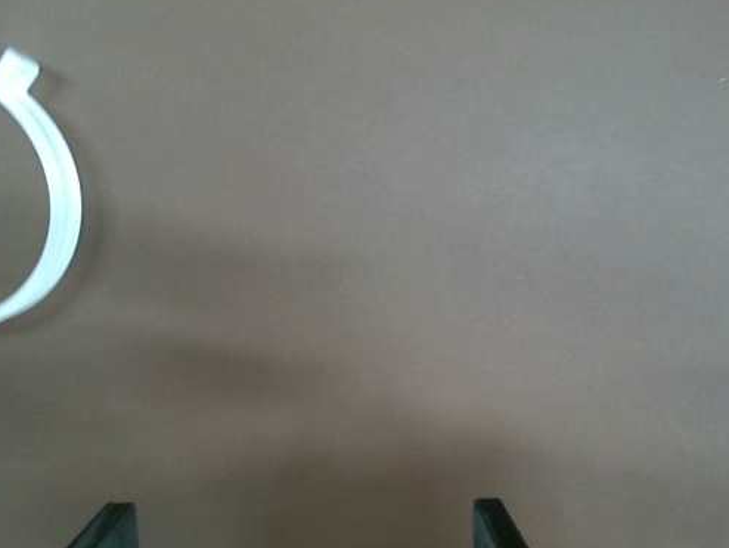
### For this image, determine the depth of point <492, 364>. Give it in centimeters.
Approximately 36.9 cm

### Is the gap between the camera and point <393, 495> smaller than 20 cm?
No

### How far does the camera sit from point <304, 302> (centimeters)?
Approximately 35.8 cm

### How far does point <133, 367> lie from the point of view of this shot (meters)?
Approximately 0.359 m

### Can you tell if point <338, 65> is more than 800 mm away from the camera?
No

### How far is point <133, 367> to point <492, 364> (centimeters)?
Approximately 23.0 cm

